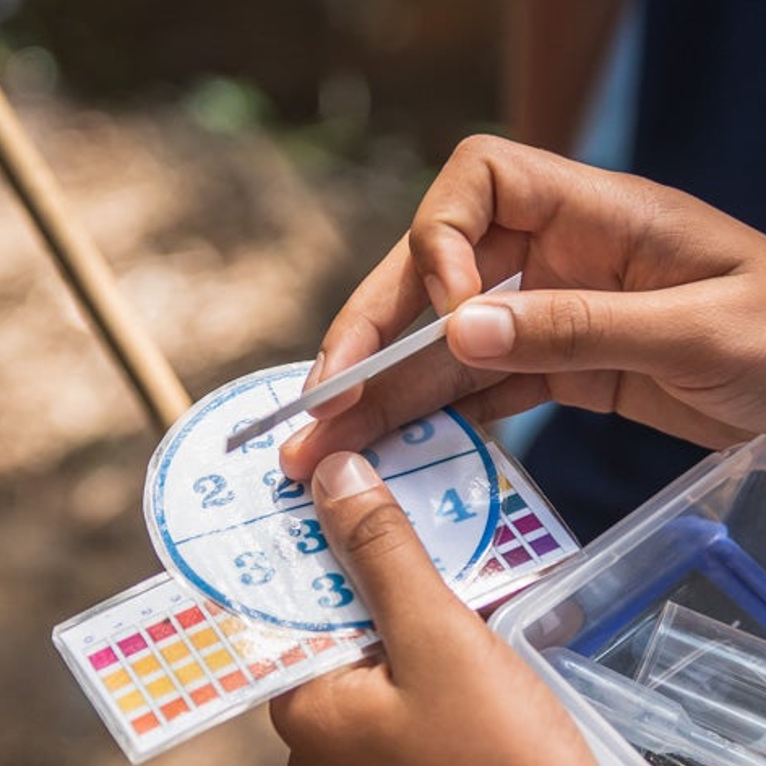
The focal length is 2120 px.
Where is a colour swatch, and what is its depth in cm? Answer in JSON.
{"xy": [245, 658], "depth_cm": 49.6}
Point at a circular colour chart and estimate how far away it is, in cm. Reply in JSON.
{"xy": [279, 523], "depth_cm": 51.9}
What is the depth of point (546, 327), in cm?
50.0
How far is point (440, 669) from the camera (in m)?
0.472
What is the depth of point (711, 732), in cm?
51.6
